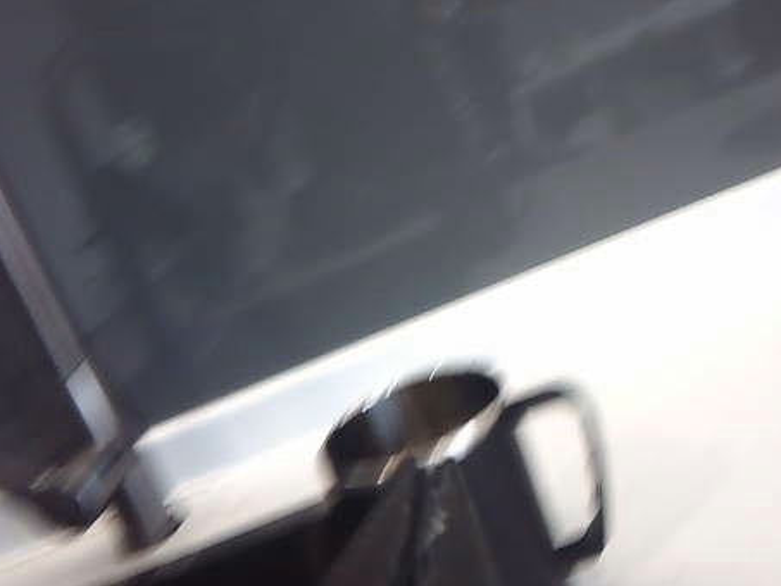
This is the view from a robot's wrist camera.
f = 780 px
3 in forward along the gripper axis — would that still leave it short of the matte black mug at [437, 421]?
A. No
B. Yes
B. Yes
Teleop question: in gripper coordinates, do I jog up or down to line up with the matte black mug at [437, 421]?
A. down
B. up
A. down
